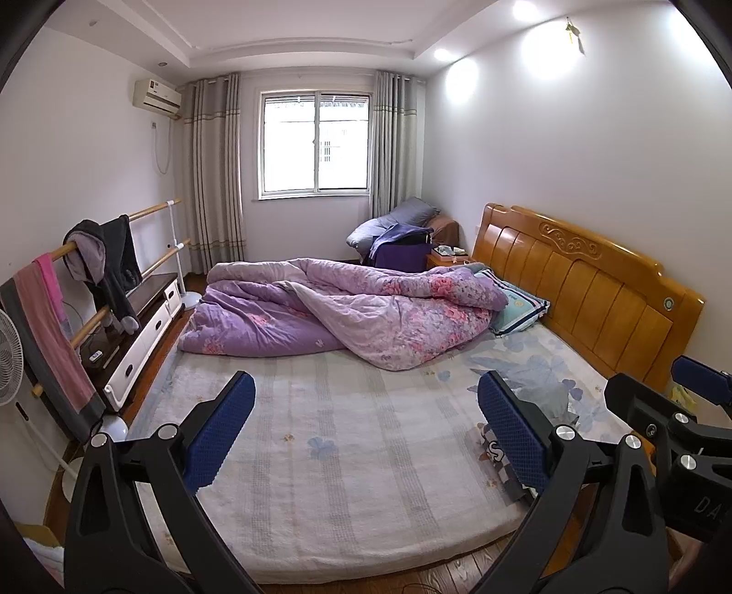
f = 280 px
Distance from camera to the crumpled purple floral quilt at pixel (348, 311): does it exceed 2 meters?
Nope
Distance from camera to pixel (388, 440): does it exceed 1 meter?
Nope
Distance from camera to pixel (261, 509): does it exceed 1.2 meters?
Nope
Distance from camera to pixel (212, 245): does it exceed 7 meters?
Nope
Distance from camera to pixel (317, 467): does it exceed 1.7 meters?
Nope
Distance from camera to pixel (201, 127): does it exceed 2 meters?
Yep
